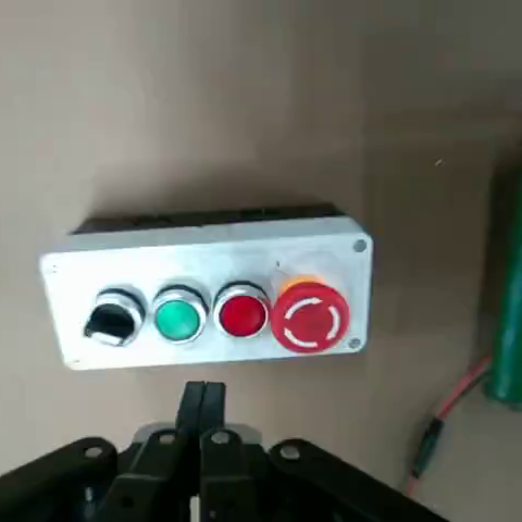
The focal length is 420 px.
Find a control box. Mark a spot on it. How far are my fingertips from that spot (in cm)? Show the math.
Where the fingertips would meet: pixel (206, 404), depth ~ 15.6 cm
Control box: pixel (264, 283), depth ~ 22.0 cm
Ahead = object depth - fingertip depth = 22.0 - 15.6 = 6.4 cm
Right of the fingertips ~ 2.7 cm
Down from the fingertips ~ -4.2 cm
Straight-line distance = sqrt(ahead**2 + right**2 + down**2) = sqrt(6.4**2 + 2.7**2 + (-4.2)**2) = 8.1 cm
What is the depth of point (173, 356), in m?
0.23
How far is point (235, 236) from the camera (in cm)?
22.1
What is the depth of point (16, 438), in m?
0.34
